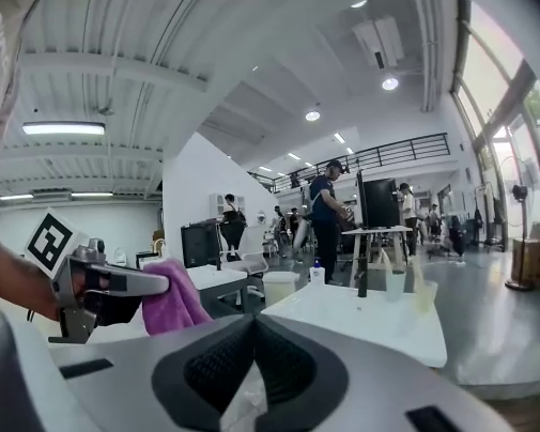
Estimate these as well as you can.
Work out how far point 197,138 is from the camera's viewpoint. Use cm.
365.8 centimeters
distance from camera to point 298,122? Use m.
5.947 meters
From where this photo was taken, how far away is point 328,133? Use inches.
219.5 inches
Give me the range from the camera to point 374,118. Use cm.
461.0 centimeters
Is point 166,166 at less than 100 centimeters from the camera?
no
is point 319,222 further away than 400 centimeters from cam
no
